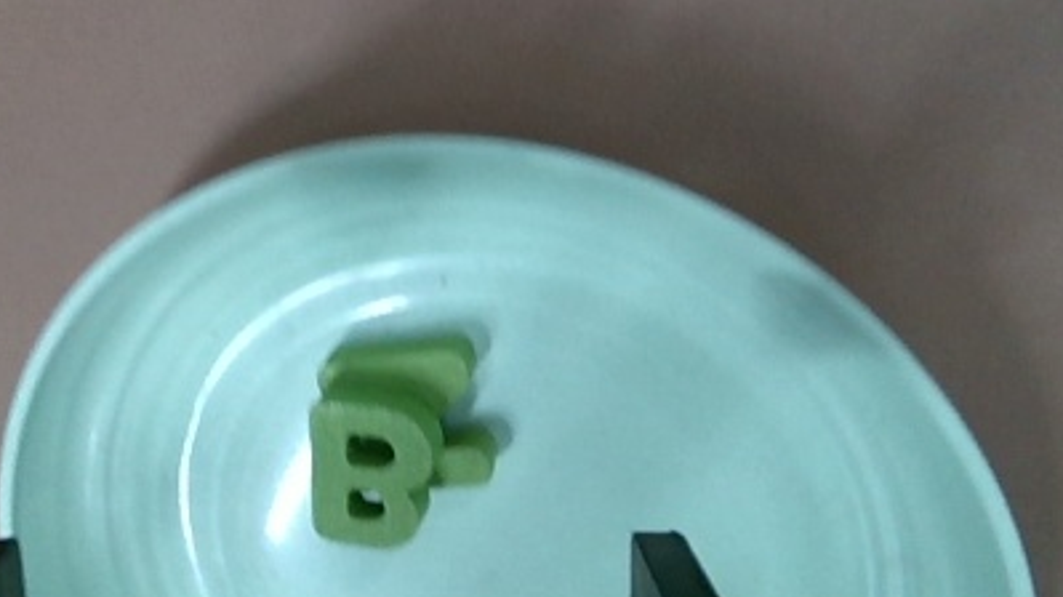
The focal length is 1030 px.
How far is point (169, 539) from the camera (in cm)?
23.3
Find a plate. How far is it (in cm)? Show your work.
Position in the image: (678, 379)
Edges: (3, 471), (989, 471)
Size in the image = 989 − 3 = 986 px
True size ≈ 18.3 cm
Distance = focal length × true size / size in the image = 1030 × 18.3 / 986 = 19.1 cm
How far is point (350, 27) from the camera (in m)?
0.198
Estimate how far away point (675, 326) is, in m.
0.189
